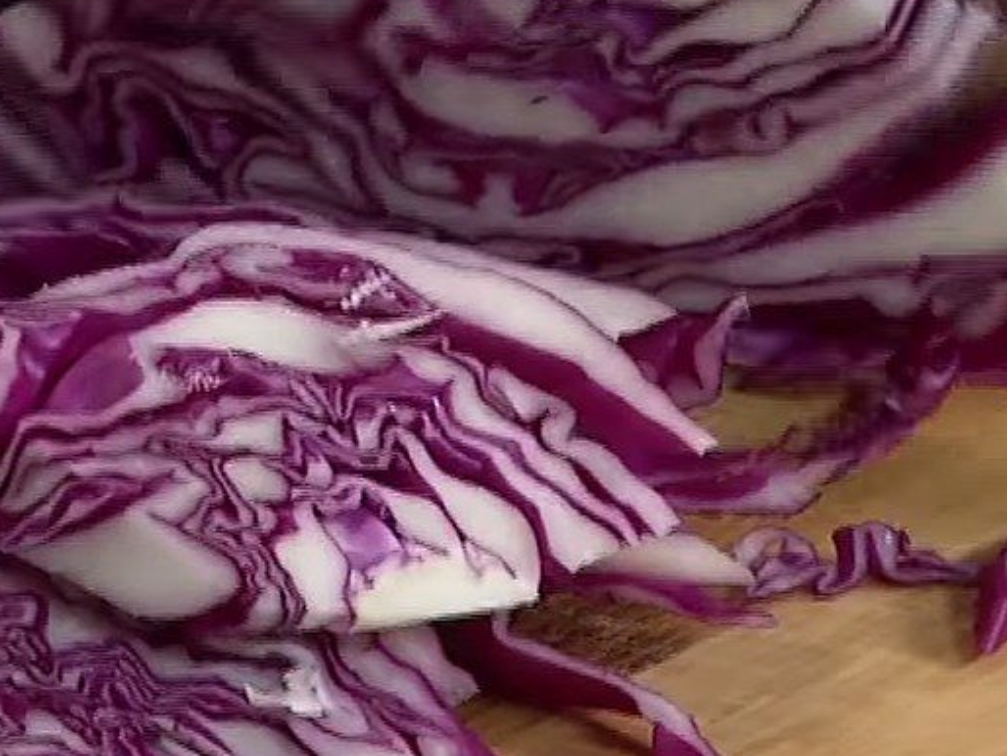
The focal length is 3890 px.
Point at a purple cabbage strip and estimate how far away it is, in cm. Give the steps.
Location: (823, 445)
Edges: (686, 512), (957, 367)
Size in the image = sqrt((957 - 686)**2 + (512 - 367)**2) = 307 px
Actual size ~ 3.0 cm
Distance = focal length * actual size / size in the image = 3890 * 3.0 / 307 = 38.0 cm
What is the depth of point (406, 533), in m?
0.360
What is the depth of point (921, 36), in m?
0.376
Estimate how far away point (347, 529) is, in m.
0.359
